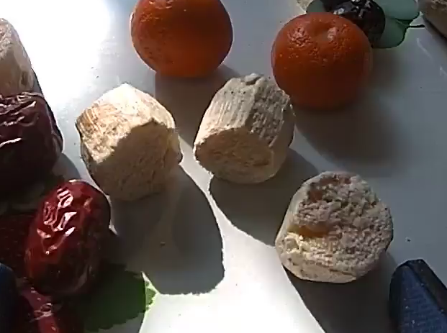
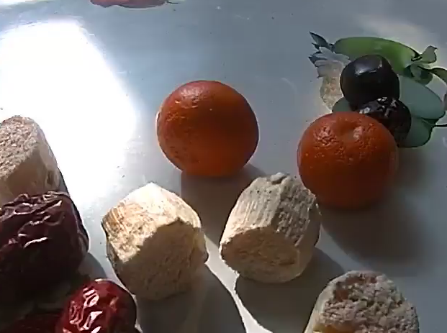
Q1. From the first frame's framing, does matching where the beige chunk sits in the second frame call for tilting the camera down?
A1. no

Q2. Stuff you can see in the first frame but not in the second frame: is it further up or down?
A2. down

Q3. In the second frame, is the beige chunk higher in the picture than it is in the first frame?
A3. no

